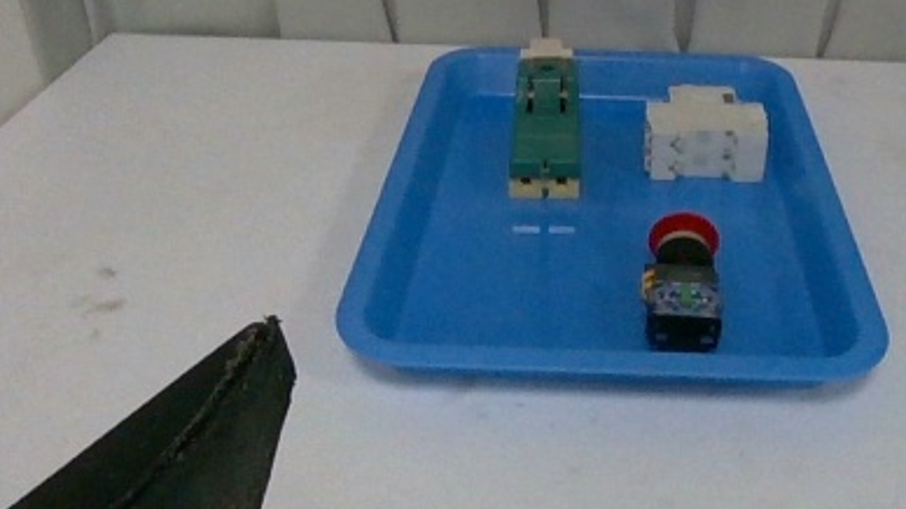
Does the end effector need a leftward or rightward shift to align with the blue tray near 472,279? Compared with the jaws, the blue tray near 472,279 is off to the left.
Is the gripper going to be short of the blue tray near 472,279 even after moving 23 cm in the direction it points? yes
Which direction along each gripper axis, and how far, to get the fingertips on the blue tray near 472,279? Using the gripper's own axes, the move from the fingertips to the blue tray near 472,279 is 6.1 cm left, 25.5 cm down and 32.6 cm forward.
